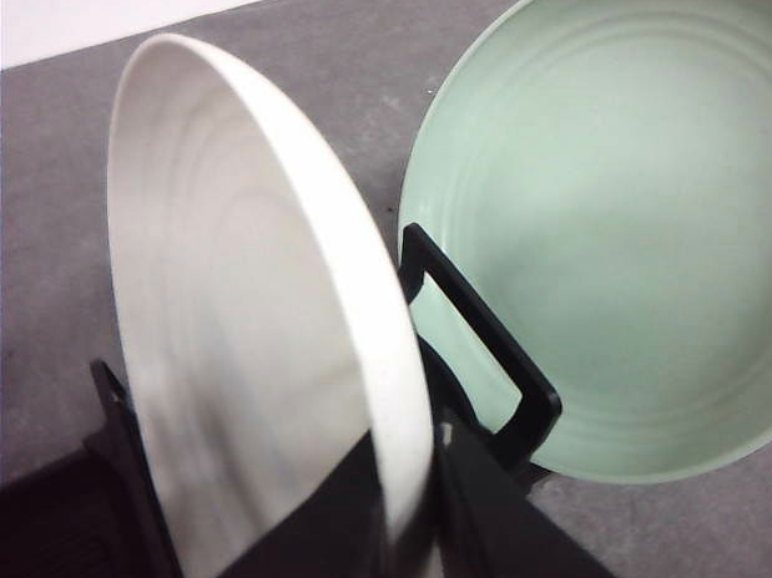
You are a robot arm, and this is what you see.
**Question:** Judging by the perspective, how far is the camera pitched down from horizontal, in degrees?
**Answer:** 54

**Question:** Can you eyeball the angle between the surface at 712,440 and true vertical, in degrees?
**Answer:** 33

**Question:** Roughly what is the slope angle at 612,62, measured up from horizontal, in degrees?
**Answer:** 67

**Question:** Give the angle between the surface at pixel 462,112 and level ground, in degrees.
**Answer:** 63

